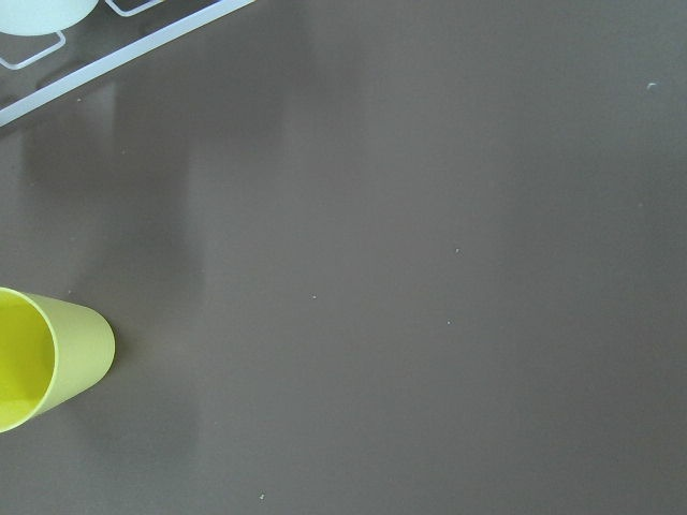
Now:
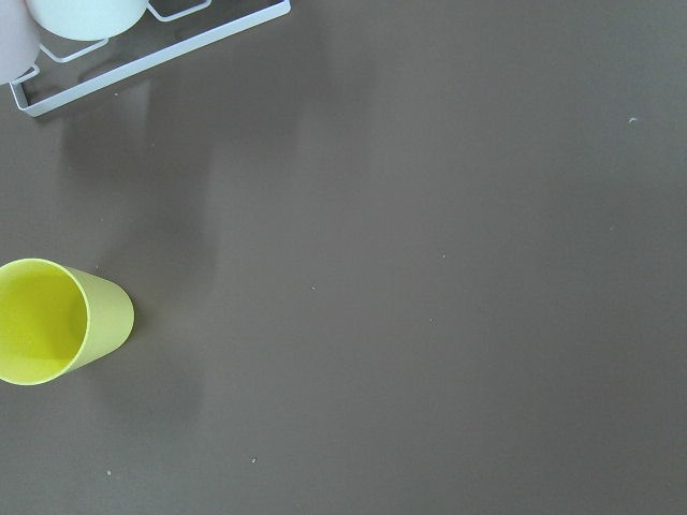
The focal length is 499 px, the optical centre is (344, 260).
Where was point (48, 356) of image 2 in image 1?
[19, 397]
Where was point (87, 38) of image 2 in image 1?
[36, 32]
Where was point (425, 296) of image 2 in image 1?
[438, 296]
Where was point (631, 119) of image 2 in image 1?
[650, 84]
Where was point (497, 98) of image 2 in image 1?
[500, 71]
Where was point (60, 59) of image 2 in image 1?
[14, 65]
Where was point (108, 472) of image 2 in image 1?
out of view
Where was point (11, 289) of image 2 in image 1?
out of view
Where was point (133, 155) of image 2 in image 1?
[102, 164]
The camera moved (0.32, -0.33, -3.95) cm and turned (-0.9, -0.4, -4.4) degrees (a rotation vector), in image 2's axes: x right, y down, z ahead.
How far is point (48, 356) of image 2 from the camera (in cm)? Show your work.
In image 1: (19, 397)
Lens distortion: small
With the camera's turn undone = (19, 397) rotated by (0.9, 0.4, 4.4) degrees = (16, 363)
Shift in x = 16 - 48 = -32 px
Pixels from centre = 16 - 344 = -328 px
Depth = (focal length * move right - pixels from centre * move ahead) / shift = (499 * 0.32 - (-328) * (-3.95)) / (-32) = (159.68 - 1295.6) / (-32) = -1135.92 / (-32) = 35.5 cm
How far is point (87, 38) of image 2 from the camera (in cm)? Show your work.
In image 1: (36, 32)
Lens distortion: small
With the camera's turn undone = (36, 32) rotated by (0.9, 0.4, 4.4) degrees = (57, 0)
Shift in y = 0 - 38 = -38 px
Pixels from centre = 0 - 260 = -260 px
Depth = (focal length * move down - pixels from centre * move ahead) / shift = (499 * (-0.33) - (-260) * (-3.95)) / (-38) = (-164.67 - 1027) / (-38) = -1191.67 / (-38) = 31.4 cm
